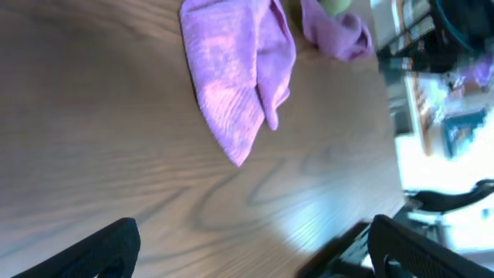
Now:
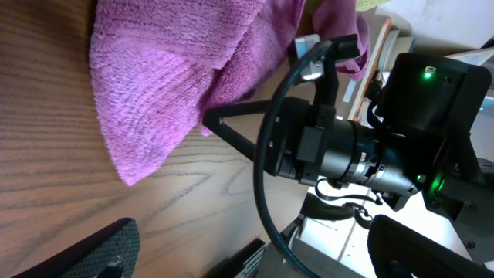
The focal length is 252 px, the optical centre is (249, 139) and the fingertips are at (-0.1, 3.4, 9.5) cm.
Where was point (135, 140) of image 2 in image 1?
[231, 138]
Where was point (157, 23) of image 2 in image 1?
[217, 77]
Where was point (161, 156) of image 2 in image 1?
[248, 146]
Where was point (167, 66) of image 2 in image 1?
[230, 97]
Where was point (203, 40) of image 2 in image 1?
[239, 75]
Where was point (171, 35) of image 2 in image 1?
[225, 79]
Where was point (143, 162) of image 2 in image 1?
[240, 149]
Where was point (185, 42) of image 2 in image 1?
[232, 79]
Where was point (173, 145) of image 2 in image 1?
[252, 138]
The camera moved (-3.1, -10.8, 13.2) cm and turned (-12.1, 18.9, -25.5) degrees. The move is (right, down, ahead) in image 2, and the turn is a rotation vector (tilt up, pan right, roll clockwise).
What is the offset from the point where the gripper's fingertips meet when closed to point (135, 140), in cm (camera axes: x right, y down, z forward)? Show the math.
Same point in image 1: (231, 138)
Lens distortion: small
Corrected for the turn = (231, 138) rotated by (12.1, -18.9, 25.5) degrees = (158, 55)
Parallax in y = 55 - 140 = -85 px
Pixels from centre = 55 - 139 = -84 px
Depth = (focal length · move down - pixels from centre · move ahead) / parallax = (252 · (-10.8) - (-84) · 13.2) / (-85) = (-2721.6 - (-1108.8)) / (-85) = -1612.8 / (-85) = 19.0 cm
Right of the camera = (x - centre x) · depth / focal length = (135 - 249) · 19.0 / 252 = -8.6 cm
Down from the camera = (y - centre y) · depth / focal length = (140 - 139) · 19.0 / 252 = 0.1 cm
Offset = (right, down, depth) - fingertips = (-8.6, 0.1, 19.0) - (-0.1, 3.4, 9.5) = (-8.5, -3.3, 9.5) cm
Between the fingers? no
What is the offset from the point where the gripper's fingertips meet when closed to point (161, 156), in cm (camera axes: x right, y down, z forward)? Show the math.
Same point in image 1: (248, 146)
Lens distortion: small
Corrected for the turn = (248, 146) rotated by (12.1, -18.9, 25.5) degrees = (173, 72)
Parallax in y = 72 - 156 = -84 px
Pixels from centre = 72 - 139 = -67 px
Depth = (focal length · move down - pixels from centre · move ahead) / parallax = (252 · (-10.8) - (-67) · 13.2) / (-84) = (-2721.6 - (-884.4)) / (-84) = -1837.2 / (-84) = 21.9 cm
Right of the camera = (x - centre x) · depth / focal length = (161 - 249) · 21.9 / 252 = -7.6 cm
Down from the camera = (y - centre y) · depth / focal length = (156 - 139) · 21.9 / 252 = 1.5 cm
Offset = (right, down, depth) - fingertips = (-7.6, 1.5, 21.9) - (-0.1, 3.4, 9.5) = (-7.5, -1.9, 12.4) cm
Between the fingers? no
